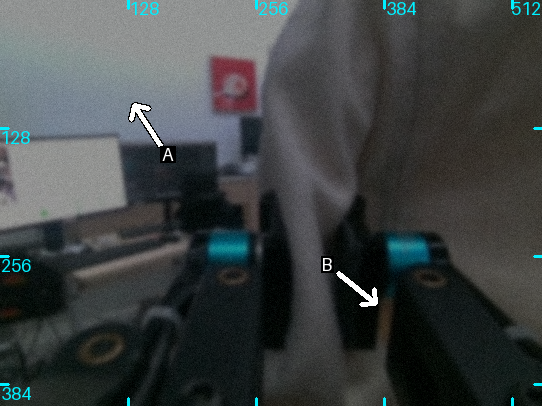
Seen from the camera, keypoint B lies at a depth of 8.3 cm.
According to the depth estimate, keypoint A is 302.8 cm from the camera.
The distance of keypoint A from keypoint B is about 326.5 cm.
